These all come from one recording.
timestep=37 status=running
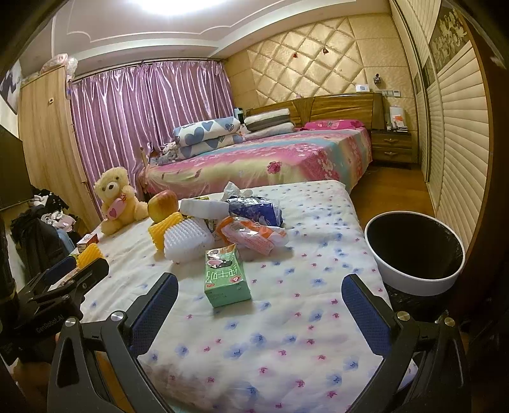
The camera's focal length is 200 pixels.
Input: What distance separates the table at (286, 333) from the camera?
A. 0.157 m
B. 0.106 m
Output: A
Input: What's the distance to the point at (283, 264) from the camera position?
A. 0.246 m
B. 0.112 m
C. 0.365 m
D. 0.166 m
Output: A
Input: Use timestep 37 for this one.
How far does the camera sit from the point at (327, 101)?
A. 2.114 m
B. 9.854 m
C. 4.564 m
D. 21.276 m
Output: A
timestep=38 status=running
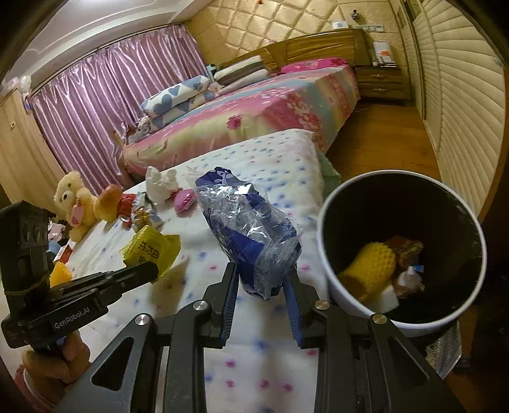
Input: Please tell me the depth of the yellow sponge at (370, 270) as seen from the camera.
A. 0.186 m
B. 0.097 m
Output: A
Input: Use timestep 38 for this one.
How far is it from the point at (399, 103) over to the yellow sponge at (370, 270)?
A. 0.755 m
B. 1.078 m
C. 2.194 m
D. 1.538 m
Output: C
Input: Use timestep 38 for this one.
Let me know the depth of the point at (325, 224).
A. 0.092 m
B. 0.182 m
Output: B
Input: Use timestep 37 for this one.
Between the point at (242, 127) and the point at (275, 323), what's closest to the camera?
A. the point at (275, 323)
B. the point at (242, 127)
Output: A
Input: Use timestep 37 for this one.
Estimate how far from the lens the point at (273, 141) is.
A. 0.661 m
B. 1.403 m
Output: B
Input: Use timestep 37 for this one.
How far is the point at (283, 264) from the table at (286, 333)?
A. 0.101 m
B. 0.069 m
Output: A
